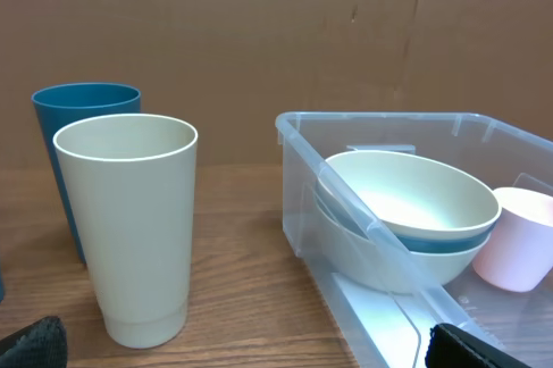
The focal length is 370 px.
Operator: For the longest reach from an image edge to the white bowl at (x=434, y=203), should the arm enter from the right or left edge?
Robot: left
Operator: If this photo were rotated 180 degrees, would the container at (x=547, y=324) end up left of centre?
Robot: yes
